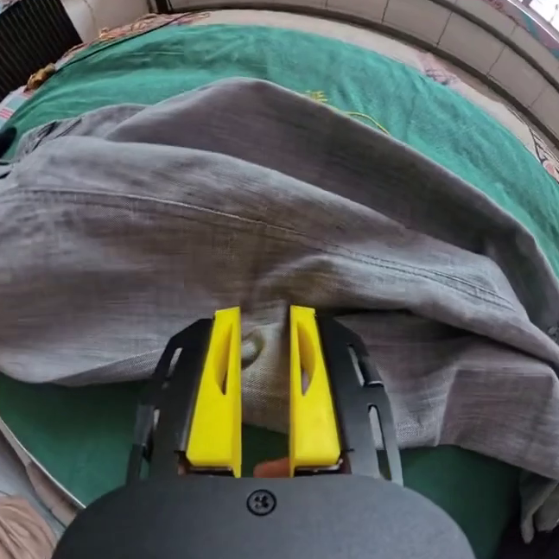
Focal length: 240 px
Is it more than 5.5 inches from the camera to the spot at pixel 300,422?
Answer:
no
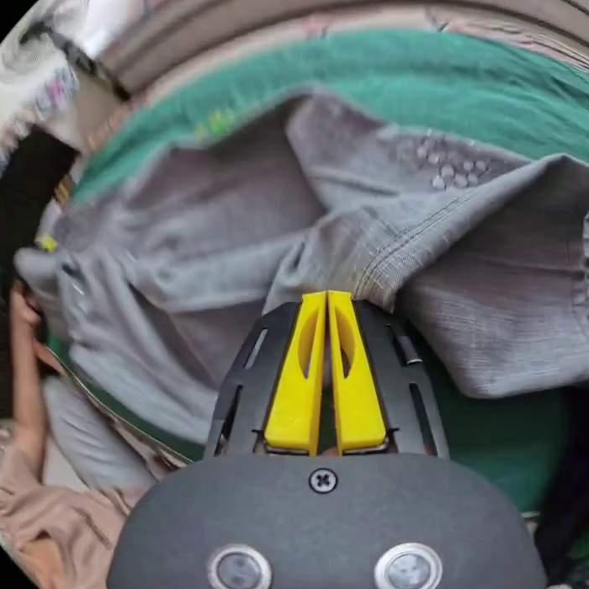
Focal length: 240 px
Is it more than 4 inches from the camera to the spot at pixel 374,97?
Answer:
yes
